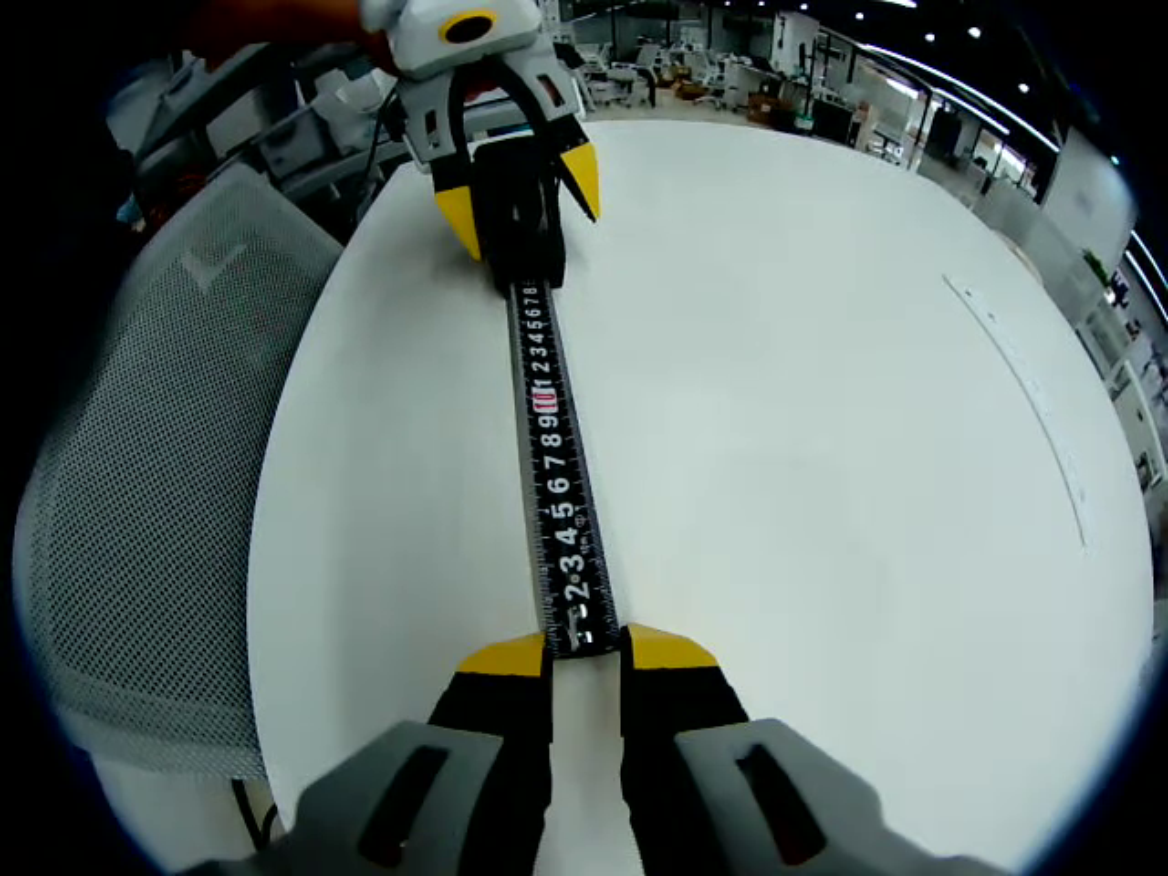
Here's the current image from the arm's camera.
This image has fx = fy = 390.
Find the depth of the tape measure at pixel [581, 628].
11.6 cm.
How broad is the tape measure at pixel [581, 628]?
2.3 cm.
